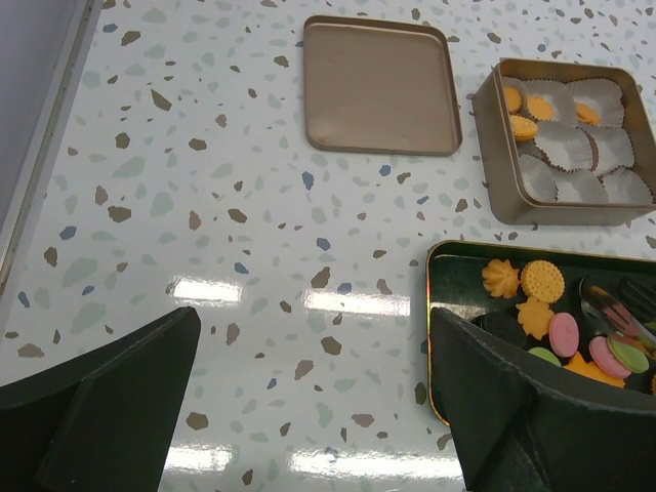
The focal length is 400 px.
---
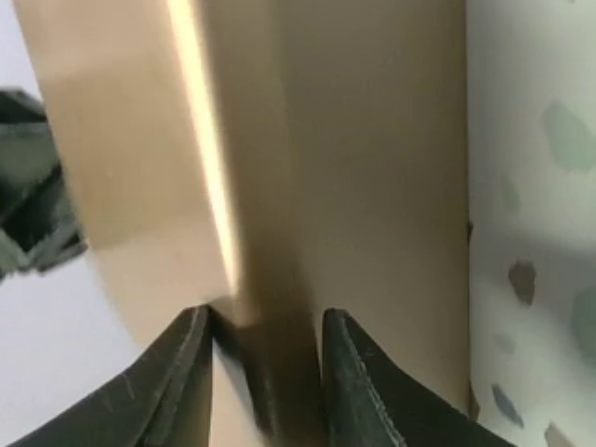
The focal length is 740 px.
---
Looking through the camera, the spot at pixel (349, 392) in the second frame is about 4.1 in away.
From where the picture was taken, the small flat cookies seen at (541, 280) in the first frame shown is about 16.7 in away.
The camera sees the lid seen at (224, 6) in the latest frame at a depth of 4.1 in.
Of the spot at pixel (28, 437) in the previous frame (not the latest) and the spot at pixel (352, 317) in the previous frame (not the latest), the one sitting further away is the spot at pixel (352, 317) in the previous frame (not the latest).
